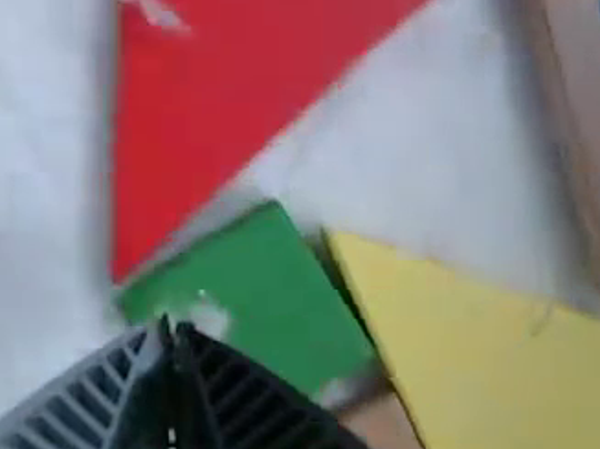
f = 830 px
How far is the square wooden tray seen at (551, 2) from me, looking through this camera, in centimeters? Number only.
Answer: 14.7
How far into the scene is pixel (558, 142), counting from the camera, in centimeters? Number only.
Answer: 15.8
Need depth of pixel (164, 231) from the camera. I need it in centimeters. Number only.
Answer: 14.6
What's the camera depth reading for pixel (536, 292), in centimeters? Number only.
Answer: 16.1
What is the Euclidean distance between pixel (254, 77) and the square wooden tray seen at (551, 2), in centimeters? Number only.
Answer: 5.3
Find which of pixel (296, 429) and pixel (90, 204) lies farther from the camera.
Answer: pixel (90, 204)
